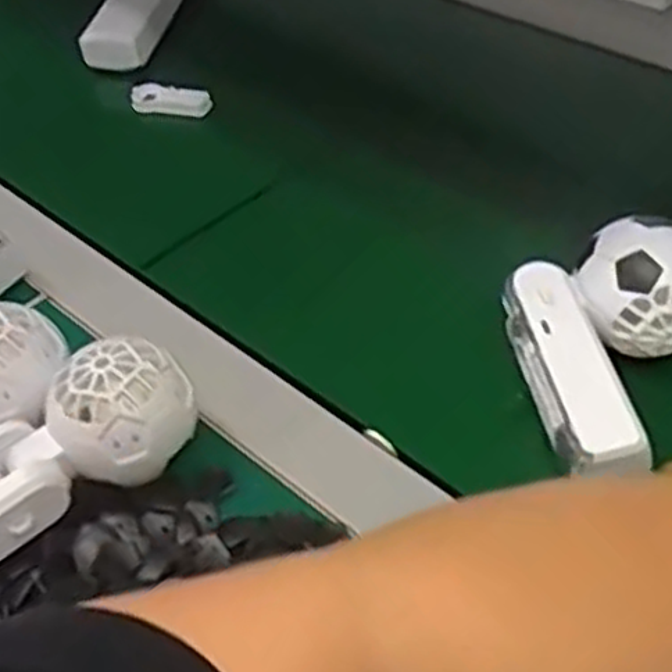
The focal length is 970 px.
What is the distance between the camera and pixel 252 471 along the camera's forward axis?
1.489 feet

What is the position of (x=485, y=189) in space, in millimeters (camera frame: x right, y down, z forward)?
(154, -151, 992)

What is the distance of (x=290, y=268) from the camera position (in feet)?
3.039

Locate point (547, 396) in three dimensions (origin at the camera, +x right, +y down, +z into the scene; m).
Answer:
(0.090, 0.025, 0.417)

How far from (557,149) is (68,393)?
68.5 cm

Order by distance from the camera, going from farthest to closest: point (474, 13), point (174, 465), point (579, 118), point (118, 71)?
point (579, 118) → point (474, 13) → point (118, 71) → point (174, 465)

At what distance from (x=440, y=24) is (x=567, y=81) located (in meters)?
0.150

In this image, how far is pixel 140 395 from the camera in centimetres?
40.3

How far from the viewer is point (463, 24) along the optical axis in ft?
2.815

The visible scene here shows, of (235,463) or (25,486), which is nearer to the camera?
(25,486)

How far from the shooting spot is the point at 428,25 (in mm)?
851

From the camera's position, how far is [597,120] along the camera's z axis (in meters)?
0.941

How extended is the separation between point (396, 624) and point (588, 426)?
181mm

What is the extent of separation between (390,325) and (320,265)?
10.6cm

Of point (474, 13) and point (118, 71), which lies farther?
point (474, 13)

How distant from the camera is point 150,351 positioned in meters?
0.418

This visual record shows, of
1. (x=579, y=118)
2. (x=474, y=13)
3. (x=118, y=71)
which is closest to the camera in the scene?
(x=118, y=71)

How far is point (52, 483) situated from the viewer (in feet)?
1.297

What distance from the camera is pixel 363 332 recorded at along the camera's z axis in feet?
3.205

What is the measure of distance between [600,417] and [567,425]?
0.014 metres

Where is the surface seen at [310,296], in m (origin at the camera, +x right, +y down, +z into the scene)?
(-0.025, -0.039, 0.954)

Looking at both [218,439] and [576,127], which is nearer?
[218,439]

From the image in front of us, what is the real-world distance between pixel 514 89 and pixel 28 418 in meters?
0.647
